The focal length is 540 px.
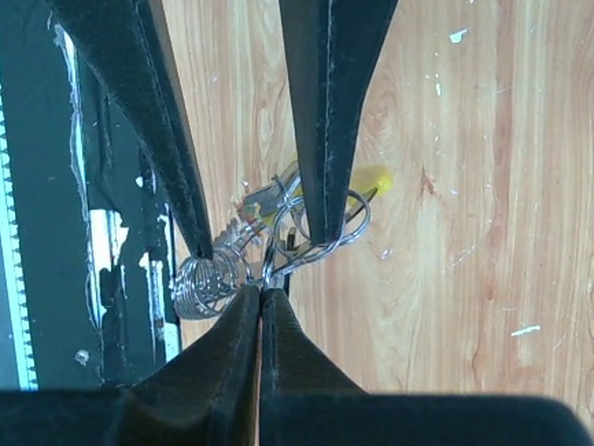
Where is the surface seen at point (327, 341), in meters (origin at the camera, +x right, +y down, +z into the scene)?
(0.025, 0.099, 0.445)

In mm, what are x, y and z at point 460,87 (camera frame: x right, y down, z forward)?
(128, -106, 422)

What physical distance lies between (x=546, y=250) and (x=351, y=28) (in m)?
0.41

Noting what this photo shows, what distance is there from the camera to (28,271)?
40.9 cm

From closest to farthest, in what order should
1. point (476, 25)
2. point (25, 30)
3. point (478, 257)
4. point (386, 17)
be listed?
point (386, 17)
point (25, 30)
point (476, 25)
point (478, 257)

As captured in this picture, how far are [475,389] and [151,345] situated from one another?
0.28 metres

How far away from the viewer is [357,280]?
0.44 m

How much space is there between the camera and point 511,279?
0.45 metres

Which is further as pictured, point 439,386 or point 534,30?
point 439,386

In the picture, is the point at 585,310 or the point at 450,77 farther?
the point at 585,310

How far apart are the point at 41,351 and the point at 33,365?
0.045 feet

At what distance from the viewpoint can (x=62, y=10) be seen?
8.4cm

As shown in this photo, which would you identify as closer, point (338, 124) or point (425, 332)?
point (338, 124)

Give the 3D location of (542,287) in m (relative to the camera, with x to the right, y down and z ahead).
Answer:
(0.209, 0.055, 0.457)

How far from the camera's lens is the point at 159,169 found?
0.357ft

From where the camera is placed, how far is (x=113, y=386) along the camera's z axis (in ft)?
1.41

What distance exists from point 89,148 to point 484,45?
31.4cm

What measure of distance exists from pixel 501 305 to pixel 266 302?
376mm

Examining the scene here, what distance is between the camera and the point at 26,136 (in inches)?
15.46

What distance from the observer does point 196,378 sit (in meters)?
0.08

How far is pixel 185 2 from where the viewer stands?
391 millimetres

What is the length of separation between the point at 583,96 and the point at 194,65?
0.31 meters

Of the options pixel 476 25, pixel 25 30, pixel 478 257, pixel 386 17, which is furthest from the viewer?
pixel 478 257
